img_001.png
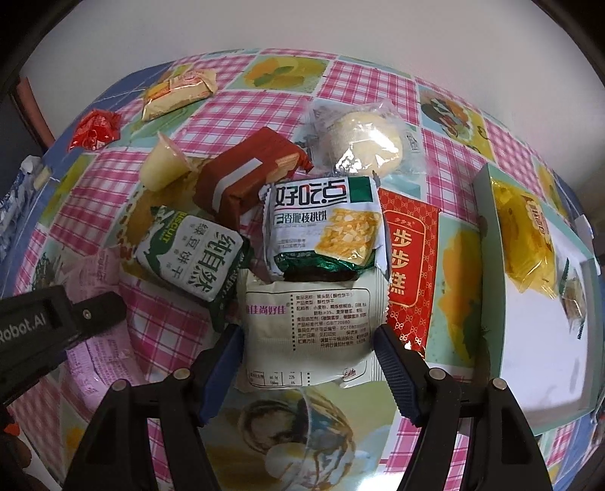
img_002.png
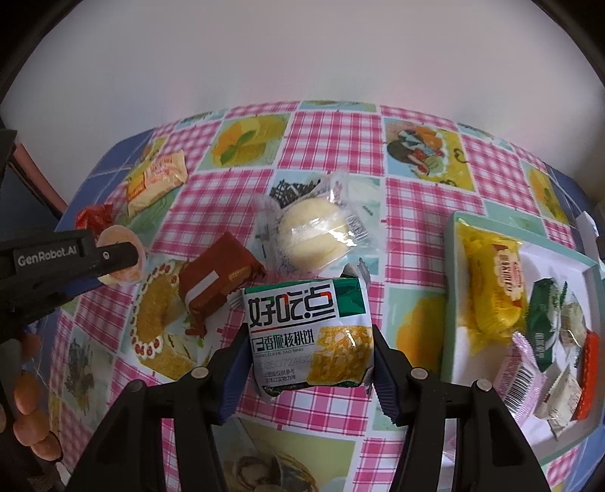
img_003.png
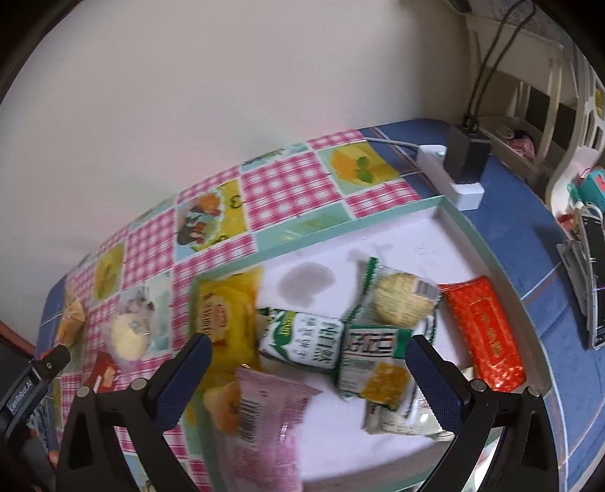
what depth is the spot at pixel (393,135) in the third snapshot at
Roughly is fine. 36 cm
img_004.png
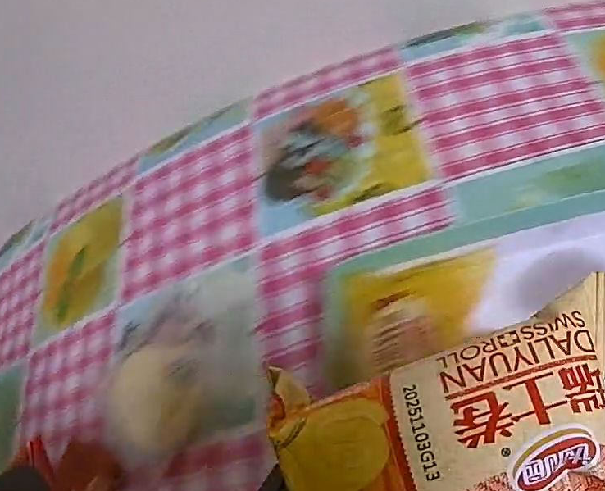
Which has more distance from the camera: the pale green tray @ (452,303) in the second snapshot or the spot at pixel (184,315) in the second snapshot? The spot at pixel (184,315) in the second snapshot
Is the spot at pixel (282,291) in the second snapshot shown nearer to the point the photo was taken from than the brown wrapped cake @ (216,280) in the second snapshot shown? Yes
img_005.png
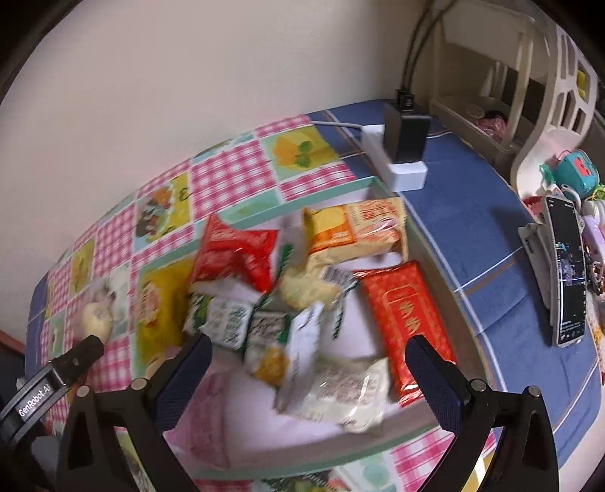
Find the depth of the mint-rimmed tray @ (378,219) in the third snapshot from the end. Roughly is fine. 23 cm
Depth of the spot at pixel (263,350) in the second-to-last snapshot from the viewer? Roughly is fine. 28 cm
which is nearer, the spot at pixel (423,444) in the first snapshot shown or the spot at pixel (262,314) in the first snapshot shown The spot at pixel (423,444) in the first snapshot shown
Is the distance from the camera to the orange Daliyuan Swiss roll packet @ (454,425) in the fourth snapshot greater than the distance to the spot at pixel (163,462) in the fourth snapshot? No
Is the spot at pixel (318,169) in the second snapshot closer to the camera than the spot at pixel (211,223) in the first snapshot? No
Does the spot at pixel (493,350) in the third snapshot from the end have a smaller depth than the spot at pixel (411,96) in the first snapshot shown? Yes
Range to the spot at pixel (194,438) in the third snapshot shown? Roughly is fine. 16 cm
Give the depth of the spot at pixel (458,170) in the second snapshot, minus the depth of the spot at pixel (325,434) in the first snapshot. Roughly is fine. 13 cm
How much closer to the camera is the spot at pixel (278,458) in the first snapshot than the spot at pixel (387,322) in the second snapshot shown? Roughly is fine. 7 cm
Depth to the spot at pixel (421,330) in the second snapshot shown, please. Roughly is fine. 16 cm
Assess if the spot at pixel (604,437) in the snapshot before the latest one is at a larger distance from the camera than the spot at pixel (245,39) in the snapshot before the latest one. No
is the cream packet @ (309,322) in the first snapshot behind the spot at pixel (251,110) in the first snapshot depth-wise No
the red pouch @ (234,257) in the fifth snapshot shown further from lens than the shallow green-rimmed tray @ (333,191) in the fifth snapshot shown No
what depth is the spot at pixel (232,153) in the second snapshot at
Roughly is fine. 28 cm
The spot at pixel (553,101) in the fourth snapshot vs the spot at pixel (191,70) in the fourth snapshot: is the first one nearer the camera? Yes
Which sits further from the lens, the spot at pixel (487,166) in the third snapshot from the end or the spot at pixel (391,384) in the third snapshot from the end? The spot at pixel (487,166) in the third snapshot from the end
